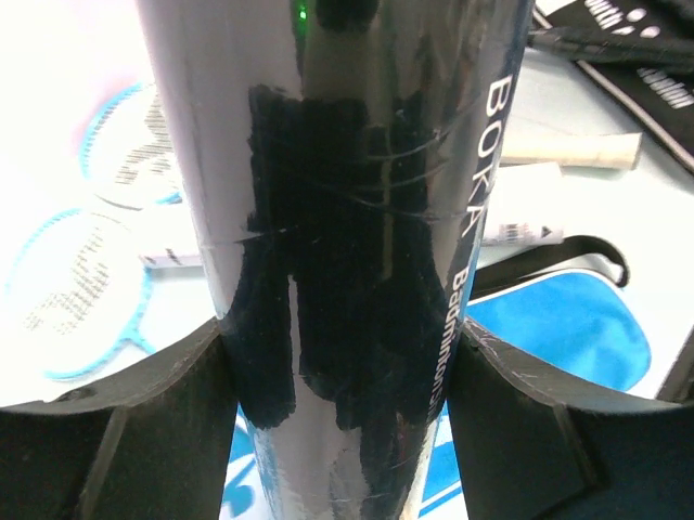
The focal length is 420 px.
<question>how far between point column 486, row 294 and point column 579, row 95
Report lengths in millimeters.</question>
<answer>It comes to 215 millimeters.</answer>
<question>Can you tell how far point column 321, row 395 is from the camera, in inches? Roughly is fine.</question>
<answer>Its depth is about 4 inches.</answer>
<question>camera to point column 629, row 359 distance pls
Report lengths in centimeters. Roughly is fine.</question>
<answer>Its depth is about 30 centimeters.</answer>
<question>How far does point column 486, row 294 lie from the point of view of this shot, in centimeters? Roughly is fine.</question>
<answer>Looks like 35 centimeters.</answer>
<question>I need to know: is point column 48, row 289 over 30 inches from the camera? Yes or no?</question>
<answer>no</answer>
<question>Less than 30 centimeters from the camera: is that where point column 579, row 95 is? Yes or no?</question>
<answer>no</answer>
